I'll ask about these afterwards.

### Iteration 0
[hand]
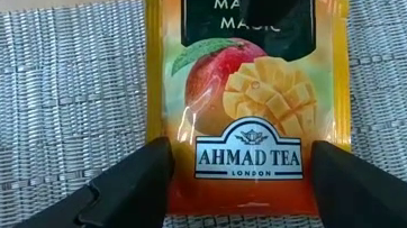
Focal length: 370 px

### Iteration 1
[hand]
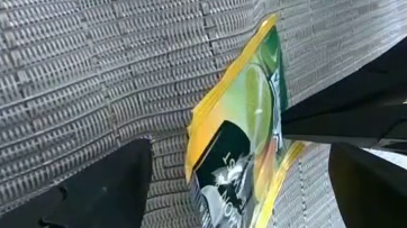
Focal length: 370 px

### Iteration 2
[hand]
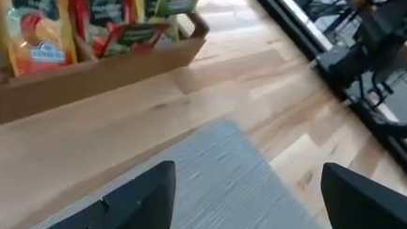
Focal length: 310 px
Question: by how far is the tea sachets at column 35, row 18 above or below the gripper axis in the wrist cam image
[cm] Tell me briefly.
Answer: Roughly 5.3 centimetres up.

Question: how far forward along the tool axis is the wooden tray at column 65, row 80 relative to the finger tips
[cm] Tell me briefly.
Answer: 16.2 centimetres in the pointing direction.

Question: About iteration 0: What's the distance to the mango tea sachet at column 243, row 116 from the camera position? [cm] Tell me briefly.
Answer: Depth: 10.4 centimetres.

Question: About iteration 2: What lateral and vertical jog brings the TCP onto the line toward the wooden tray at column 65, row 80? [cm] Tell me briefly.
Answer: It needs 15.1 centimetres to the left and 0.2 centimetres up.

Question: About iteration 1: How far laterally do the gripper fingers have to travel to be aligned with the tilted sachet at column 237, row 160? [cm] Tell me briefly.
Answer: Probably 0.2 centimetres to the left.

